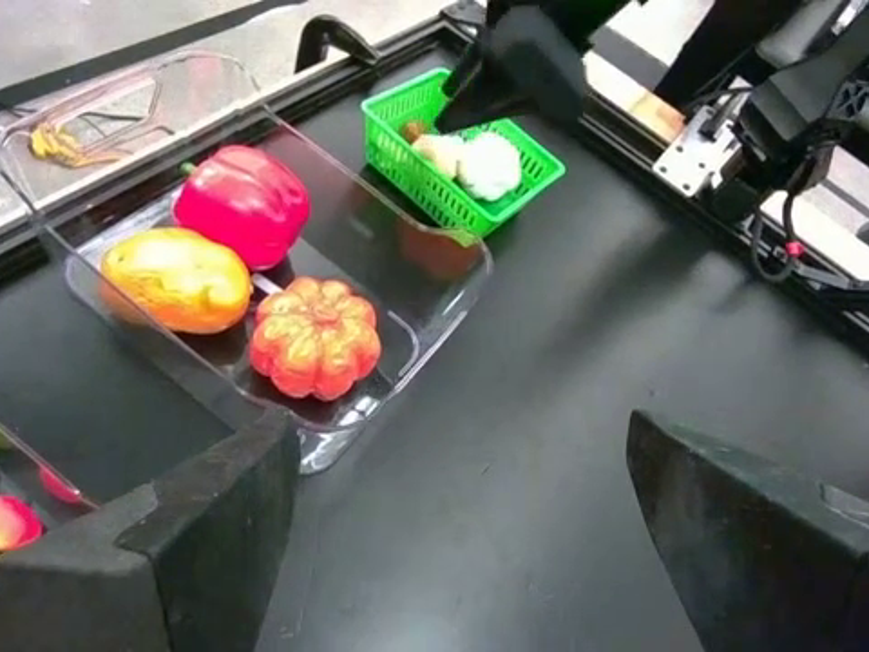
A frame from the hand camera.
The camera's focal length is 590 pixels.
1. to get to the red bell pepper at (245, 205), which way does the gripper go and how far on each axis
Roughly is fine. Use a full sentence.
Move the gripper 0.12 m to the left, 0.00 m up and 0.29 m forward.
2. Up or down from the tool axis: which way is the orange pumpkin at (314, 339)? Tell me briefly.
Shift down.
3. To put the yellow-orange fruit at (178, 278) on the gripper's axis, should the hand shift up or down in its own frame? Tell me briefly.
It's down in the gripper's frame.
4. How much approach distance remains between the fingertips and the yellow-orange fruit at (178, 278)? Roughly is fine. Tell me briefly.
0.24 m more.
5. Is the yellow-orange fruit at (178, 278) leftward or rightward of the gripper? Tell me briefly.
I'm going with left.
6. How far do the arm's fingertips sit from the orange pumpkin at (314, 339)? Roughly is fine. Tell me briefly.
My estimate: 0.25 m.
